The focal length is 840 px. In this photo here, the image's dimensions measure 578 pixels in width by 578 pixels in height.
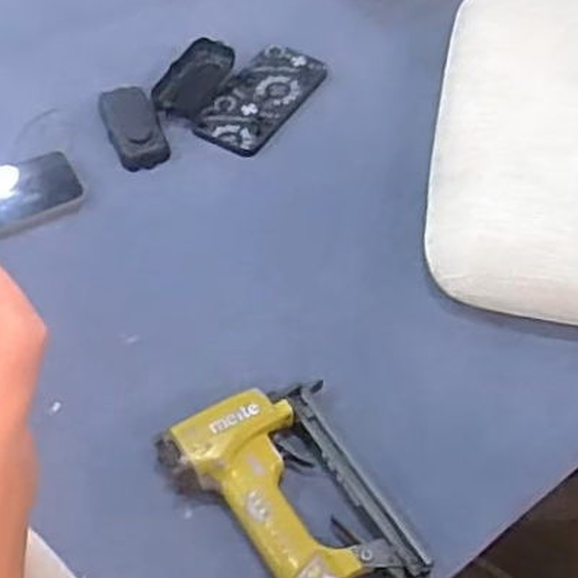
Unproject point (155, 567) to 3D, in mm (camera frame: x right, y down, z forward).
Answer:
(-99, 207, 617)

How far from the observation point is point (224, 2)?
1079mm

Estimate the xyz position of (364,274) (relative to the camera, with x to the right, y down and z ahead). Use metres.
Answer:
(0.071, -0.012, 0.787)

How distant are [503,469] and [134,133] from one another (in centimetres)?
51.0

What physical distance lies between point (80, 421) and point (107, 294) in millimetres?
135

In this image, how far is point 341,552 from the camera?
0.598 meters

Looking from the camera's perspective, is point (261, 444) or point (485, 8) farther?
point (485, 8)

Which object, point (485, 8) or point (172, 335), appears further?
point (485, 8)

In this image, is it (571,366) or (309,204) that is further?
(309,204)

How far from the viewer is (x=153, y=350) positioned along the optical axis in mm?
748

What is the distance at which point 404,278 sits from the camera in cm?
77.9

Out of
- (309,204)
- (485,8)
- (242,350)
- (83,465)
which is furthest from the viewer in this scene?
(485,8)

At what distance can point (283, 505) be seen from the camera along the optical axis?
62.0 centimetres

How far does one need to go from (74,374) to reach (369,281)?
0.275 m

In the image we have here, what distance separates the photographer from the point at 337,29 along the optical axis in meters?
1.043

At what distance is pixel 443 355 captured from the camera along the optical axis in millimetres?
730

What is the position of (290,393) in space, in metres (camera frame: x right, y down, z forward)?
(0.001, 0.086, 0.683)

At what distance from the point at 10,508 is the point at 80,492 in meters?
0.406

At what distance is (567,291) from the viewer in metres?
0.732

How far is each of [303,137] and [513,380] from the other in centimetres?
35.1

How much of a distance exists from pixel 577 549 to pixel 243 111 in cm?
101.9

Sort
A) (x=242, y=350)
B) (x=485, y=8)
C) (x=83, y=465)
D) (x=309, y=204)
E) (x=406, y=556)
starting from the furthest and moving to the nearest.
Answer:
(x=485, y=8) > (x=309, y=204) > (x=242, y=350) > (x=83, y=465) > (x=406, y=556)

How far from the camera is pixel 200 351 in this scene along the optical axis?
74.5 cm
